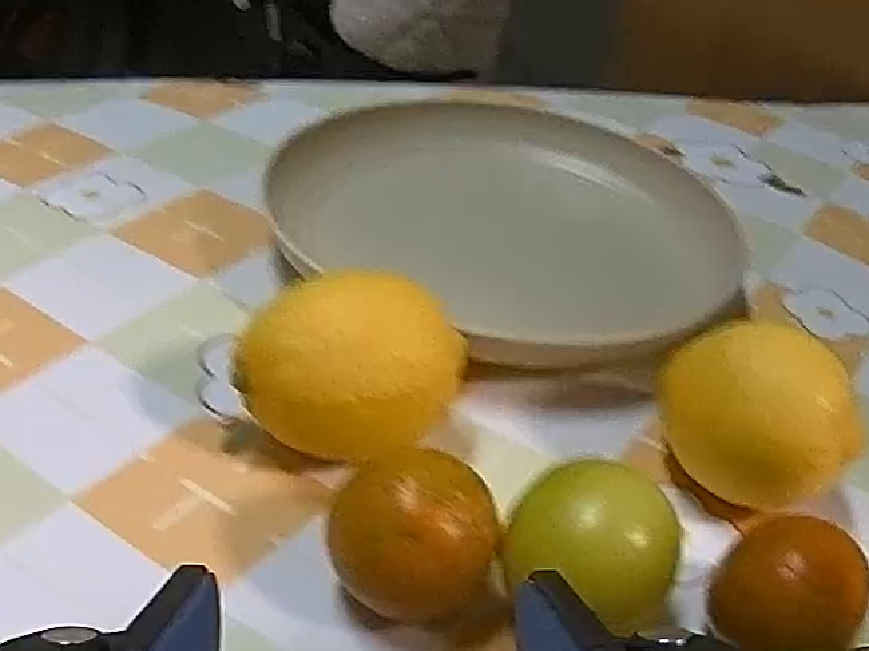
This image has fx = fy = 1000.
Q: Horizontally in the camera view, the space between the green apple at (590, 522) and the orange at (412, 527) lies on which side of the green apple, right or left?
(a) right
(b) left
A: b
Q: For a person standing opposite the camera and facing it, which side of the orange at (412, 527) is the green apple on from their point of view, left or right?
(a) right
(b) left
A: b
